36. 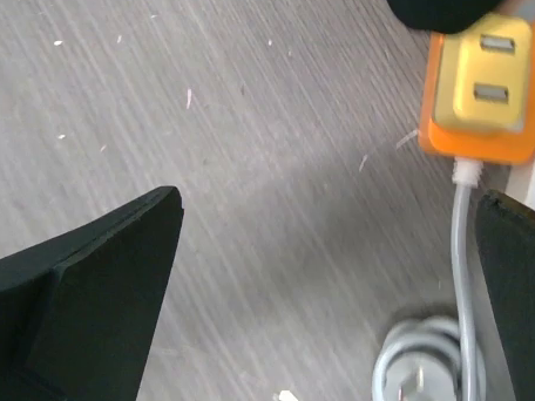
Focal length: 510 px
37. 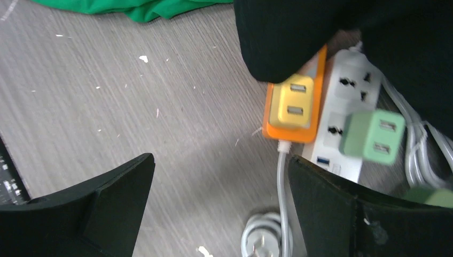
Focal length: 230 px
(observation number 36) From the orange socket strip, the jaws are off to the left as seen in the photo.
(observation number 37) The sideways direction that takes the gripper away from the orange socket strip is left.
